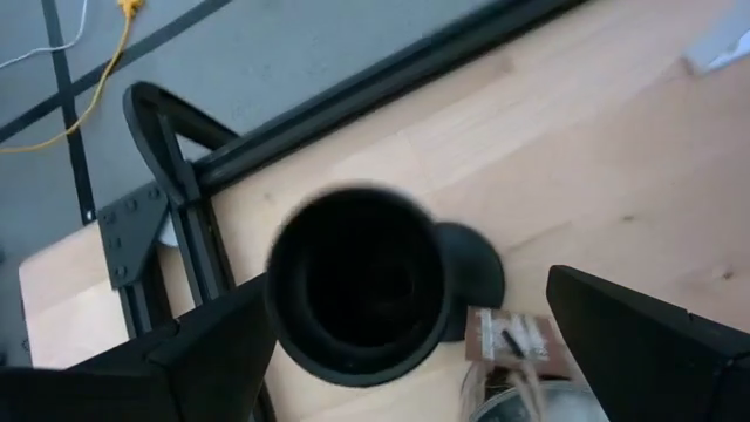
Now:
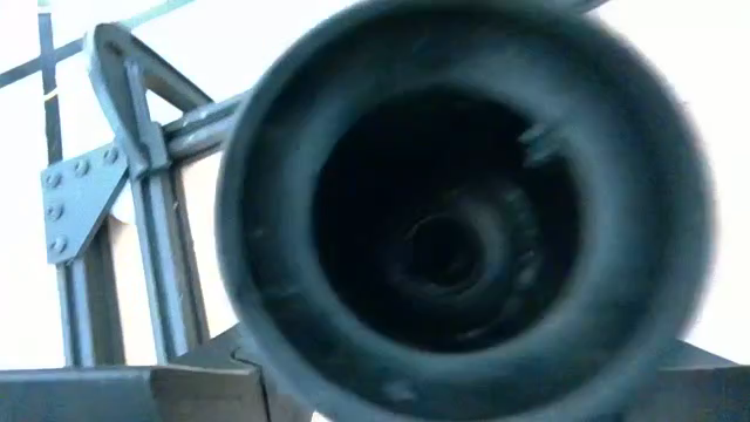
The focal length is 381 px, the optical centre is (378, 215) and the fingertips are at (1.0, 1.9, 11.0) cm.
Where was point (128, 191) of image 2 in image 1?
[170, 221]
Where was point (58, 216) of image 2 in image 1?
[116, 247]
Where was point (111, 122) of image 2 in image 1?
[151, 166]
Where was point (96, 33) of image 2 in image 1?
[133, 92]
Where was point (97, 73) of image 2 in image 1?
[137, 128]
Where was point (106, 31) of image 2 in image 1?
[140, 89]
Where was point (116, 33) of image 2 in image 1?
[149, 89]
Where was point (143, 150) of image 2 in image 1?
[180, 187]
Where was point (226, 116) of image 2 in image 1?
[246, 150]
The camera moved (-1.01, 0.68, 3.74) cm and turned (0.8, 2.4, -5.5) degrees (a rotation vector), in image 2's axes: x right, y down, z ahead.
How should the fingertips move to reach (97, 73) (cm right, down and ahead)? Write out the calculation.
Same point in image 1: (137, 128)
Lens distortion: small
Without the rotation = (137, 128) rotated by (-0.8, -2.4, 5.5) degrees = (125, 107)
Parallax in y = 107 − 73 = 34 px
Pixels from centre = 107 − 215 = -108 px
Depth = (focal length × move down − pixels from centre × move ahead) / parallax = (381 × 0.68 − (-108) × 3.74) / 34 = (259.08 − (-403.92)) / 34 = 663 / 34 = 19.5 cm
Right of the camera ≈ -14.6 cm
Down from the camera ≈ -7.4 cm
Offset = (right, down, depth) − fingertips = (-14.6, -7.4, 19.5) − (1.0, 1.9, 11.0) = (-15.6, -9.3, 8.5) cm
Would the fingertips close on that exact spot? no
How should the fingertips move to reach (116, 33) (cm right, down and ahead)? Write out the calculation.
Same point in image 1: (149, 89)
Lens distortion: small
Without the rotation = (149, 89) rotated by (-0.8, -2.4, 5.5) degrees = (141, 69)
Parallax in y = 69 − 33 = 36 px
Pixels from centre = 69 − 215 = -146 px
Depth = (focal length × move down − pixels from centre × move ahead) / parallax = (381 × 0.68 − (-146) × 3.74) / 36 = (259.08 − (-546.04)) / 36 = 805.12 / 36 = 22.4 cm
Right of the camera ≈ -15.6 cm
Down from the camera ≈ -10.9 cm
Offset = (right, down, depth) − fingertips = (-15.6, -10.9, 22.4) − (1.0, 1.9, 11.0) = (-16.6, -12.8, 11.4) cm
Would the fingertips close on that exact spot? no
